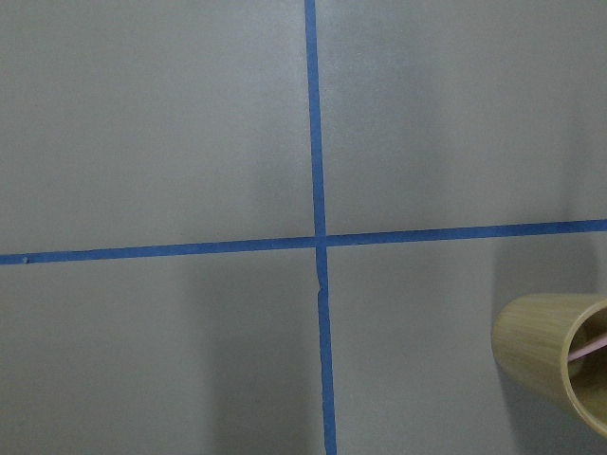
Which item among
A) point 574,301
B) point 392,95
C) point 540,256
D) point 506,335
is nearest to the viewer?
point 574,301

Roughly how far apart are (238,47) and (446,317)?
1.052 ft

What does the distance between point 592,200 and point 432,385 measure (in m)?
0.214

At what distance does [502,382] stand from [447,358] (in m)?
0.049

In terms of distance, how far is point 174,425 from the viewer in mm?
396

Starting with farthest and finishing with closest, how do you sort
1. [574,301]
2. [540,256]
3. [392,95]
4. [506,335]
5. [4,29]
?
[4,29] > [392,95] > [540,256] > [506,335] > [574,301]

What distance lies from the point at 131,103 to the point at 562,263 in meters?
0.428

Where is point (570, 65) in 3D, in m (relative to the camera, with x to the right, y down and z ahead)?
(0.242, -0.146, 0.397)

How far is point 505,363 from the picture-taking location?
1.166ft

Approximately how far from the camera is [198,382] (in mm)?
398

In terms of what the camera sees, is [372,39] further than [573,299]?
Yes

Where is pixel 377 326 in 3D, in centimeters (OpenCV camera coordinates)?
(6.4, 8.9, 38.8)

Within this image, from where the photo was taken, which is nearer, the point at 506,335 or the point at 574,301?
the point at 574,301

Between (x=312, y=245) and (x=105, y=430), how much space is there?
0.255m

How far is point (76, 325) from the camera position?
41.5 cm

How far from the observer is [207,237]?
1.353 feet

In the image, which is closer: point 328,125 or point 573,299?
point 573,299

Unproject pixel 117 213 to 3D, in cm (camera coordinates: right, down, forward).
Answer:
(-18.1, -1.2, 42.4)

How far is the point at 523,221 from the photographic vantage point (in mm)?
386

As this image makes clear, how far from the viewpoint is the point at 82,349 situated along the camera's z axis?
1.352ft

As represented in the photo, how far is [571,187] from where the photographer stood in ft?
1.264

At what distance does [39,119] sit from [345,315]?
0.362 meters

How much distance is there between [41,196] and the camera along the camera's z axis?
43.4cm
